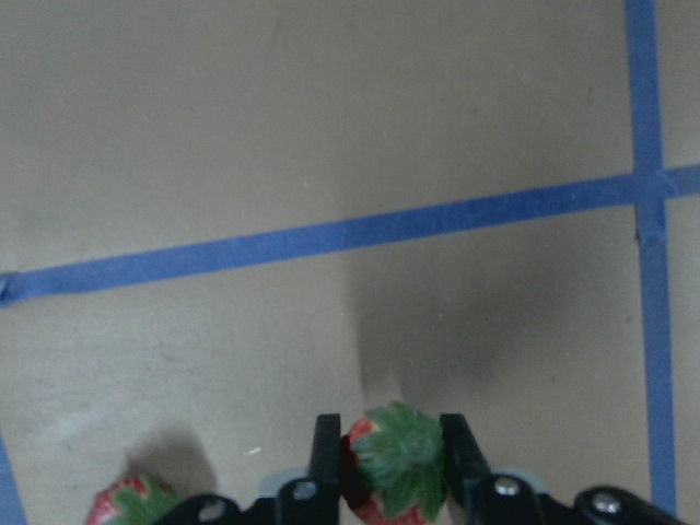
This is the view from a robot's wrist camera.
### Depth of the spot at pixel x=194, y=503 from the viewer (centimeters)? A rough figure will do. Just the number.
11

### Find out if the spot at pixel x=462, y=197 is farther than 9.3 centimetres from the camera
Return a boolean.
True

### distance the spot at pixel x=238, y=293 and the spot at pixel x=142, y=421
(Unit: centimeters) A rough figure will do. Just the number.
6

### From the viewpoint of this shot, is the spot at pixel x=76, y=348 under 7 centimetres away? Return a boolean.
False

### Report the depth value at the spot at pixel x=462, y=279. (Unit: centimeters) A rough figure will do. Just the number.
17

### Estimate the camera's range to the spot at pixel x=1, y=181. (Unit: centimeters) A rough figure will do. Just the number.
16

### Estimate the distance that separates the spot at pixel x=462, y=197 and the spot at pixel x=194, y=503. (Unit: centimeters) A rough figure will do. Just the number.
12

